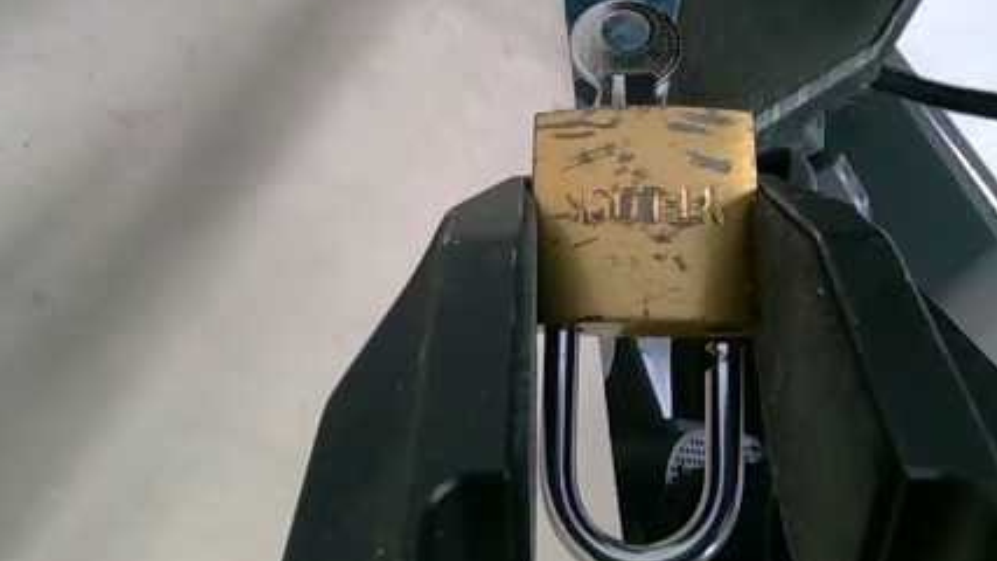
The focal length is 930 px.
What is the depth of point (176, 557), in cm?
15.6
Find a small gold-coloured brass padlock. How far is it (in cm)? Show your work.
Position in the image: (645, 192)
Opposite edges: (644, 108), (644, 330)
Size in pixels = 330 - 108 = 222 px
True size ≈ 2.4 cm
Depth = focal length * true size / size in pixels = 930 * 2.4 / 222 = 10.1 cm
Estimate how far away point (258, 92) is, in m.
0.207
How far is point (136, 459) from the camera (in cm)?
15.7
